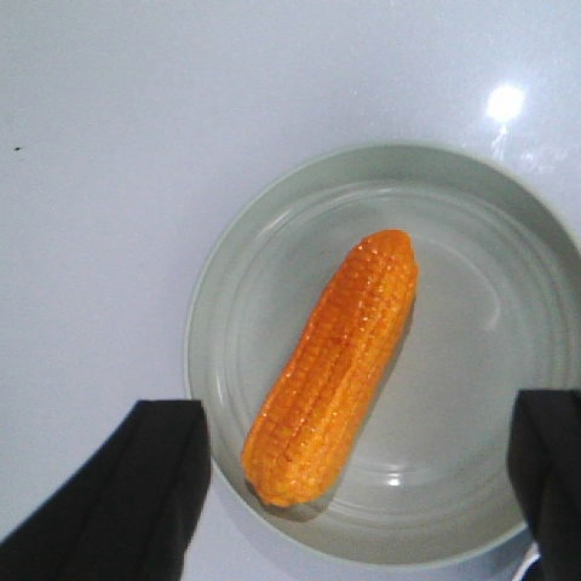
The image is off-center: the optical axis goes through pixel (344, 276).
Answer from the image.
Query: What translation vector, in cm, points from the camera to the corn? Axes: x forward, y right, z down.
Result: 25.5, -1.4, 5.9
